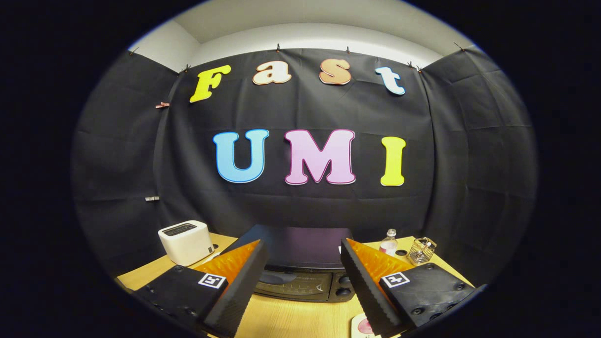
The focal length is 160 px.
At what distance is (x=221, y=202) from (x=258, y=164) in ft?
1.074

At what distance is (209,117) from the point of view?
823mm

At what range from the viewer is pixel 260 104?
0.823m

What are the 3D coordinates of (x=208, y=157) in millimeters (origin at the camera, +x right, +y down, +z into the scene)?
(-524, -81, 815)

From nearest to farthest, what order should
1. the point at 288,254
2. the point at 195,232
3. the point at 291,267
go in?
the point at 291,267
the point at 288,254
the point at 195,232

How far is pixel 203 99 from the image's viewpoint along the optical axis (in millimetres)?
829

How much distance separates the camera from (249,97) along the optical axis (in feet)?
2.710

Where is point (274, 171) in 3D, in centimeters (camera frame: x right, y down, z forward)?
(-13.4, 1.5, 81.0)

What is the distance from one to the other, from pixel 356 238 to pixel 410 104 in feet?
3.442

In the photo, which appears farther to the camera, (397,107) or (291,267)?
(397,107)

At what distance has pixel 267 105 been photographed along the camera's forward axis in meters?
0.823

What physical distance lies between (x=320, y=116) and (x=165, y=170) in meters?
1.058

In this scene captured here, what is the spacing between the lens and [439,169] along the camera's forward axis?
0.769 metres

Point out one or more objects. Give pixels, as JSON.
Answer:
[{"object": "tabletop", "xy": [294, 320]}]

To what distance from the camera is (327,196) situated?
804 millimetres

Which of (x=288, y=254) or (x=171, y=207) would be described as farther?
(x=171, y=207)

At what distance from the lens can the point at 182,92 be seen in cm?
83.2

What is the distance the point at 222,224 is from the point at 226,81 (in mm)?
1027
